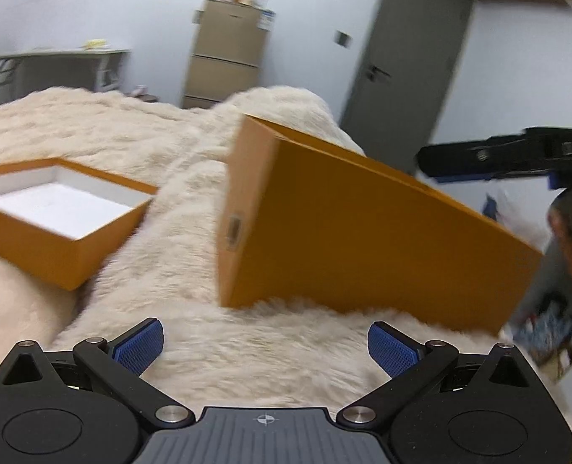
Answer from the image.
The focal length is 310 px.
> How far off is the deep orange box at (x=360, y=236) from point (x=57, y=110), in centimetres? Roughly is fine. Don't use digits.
one hundred twenty-seven centimetres
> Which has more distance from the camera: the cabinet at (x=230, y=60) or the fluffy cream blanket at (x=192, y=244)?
the cabinet
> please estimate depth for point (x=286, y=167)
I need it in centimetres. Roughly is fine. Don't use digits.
sixteen centimetres
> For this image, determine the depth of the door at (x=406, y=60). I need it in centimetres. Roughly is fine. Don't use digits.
two hundred seven centimetres
